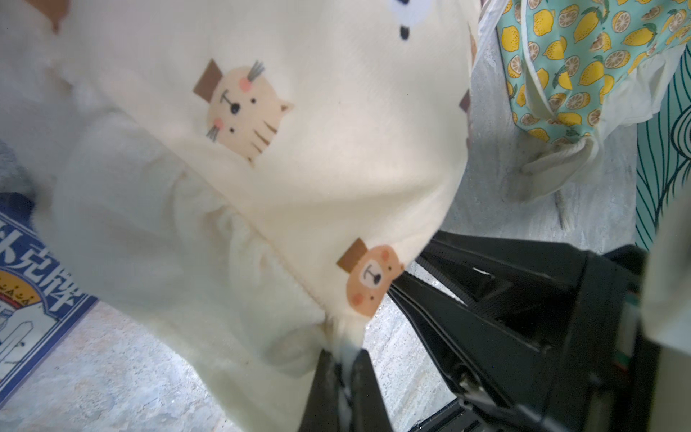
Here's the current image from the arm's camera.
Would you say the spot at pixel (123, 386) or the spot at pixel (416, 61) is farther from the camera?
The spot at pixel (123, 386)

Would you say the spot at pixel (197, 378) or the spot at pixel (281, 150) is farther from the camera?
The spot at pixel (197, 378)

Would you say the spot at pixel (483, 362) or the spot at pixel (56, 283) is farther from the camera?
The spot at pixel (56, 283)

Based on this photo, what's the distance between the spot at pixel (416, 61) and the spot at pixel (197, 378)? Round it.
22 cm

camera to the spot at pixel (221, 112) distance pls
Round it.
9 cm

